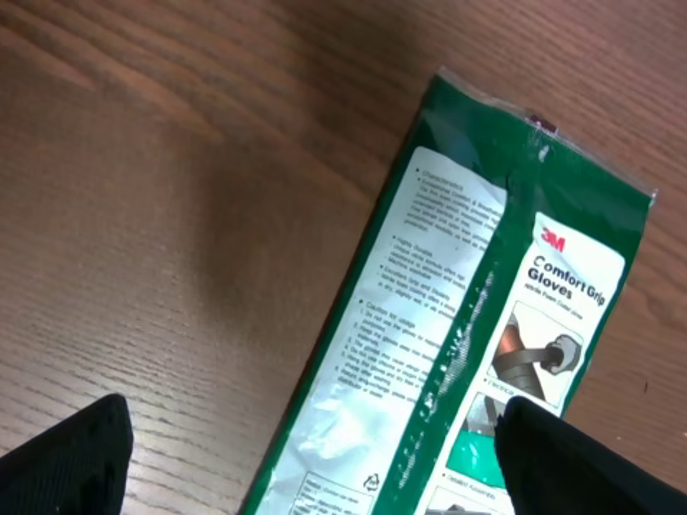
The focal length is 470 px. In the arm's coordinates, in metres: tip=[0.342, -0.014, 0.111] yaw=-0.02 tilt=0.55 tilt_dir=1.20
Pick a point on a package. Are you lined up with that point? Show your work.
Package: pixel (481, 291)
Going straight down, the gripper lands at: (255, 345)
Offset right in the image ≈ 0.106 m
Offset up in the image ≈ 0.026 m
Image right, in the arm's axes = (cos(yaw), sin(yaw)) = (cos(-0.02), sin(-0.02)) = (1.000, -0.020)
Image up, in the arm's axes = (-sin(yaw), cos(yaw)) = (0.020, 1.000)
Move = offset right · image right + offset up · image up = 0.106 · (1.000, -0.020) + 0.026 · (0.020, 1.000) = (0.107, 0.024) m
Goal = tip + move = (0.342, -0.014) + (0.107, 0.024) = (0.449, 0.010) m
Distance to move = √(0.107² + 0.024²) = 0.110 m
Lined up (within 0.02 m)? 0.110 ≥ 0.02, so no
